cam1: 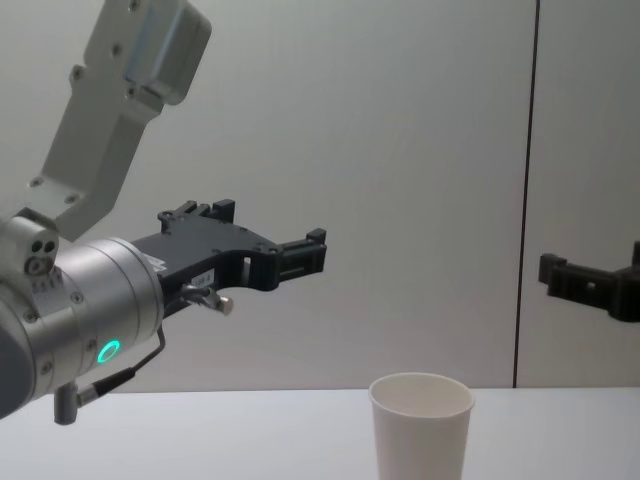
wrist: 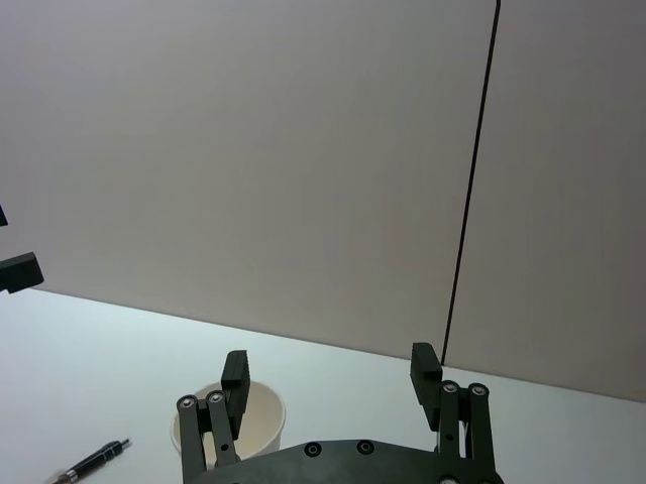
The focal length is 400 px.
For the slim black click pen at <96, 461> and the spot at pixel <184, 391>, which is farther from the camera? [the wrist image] Farther: the spot at pixel <184, 391>
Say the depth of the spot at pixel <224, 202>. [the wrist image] Roughly 22.0 in.
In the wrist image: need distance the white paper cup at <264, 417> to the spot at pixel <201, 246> Estimated: 12.6 in.
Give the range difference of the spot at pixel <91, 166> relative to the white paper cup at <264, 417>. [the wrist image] Roughly 10.3 in farther from the camera.
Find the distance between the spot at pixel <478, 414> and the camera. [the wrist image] I'd estimate 5.1 in.
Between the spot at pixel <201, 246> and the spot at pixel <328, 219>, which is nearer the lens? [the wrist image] That's the spot at pixel <328, 219>.
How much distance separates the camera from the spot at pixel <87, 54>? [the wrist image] 21.5 in, roughly.
